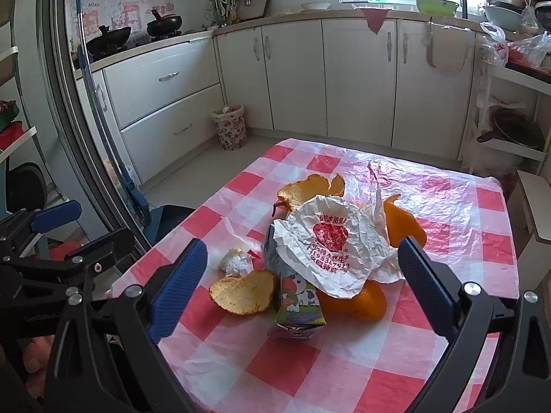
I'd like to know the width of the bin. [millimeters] approximately 197 mm
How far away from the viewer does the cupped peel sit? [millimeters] approximately 240 mm
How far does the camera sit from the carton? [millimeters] approximately 180 mm
